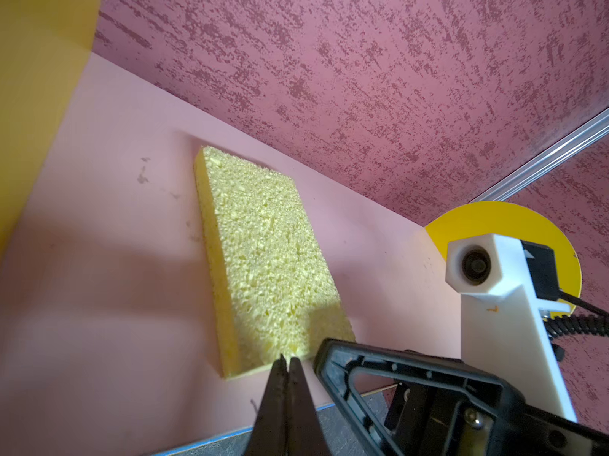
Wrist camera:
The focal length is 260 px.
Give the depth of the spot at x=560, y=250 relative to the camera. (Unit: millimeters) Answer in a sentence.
The spot at x=560, y=250 lies at roughly 348 millimeters from the camera.
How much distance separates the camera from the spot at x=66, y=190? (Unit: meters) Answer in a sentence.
In camera coordinates, the spot at x=66, y=190 has a depth of 0.100 meters.
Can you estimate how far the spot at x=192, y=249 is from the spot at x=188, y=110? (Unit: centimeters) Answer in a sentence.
The straight-line distance between the spot at x=188, y=110 and the spot at x=192, y=249 is 11.8 centimeters.
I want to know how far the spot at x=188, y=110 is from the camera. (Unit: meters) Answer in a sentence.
Looking through the camera, the spot at x=188, y=110 is about 0.189 meters away.
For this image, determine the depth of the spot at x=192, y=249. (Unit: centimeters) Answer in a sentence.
From where the picture was taken, the spot at x=192, y=249 is about 12.5 centimeters away.
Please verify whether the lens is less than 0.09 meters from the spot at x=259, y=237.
no
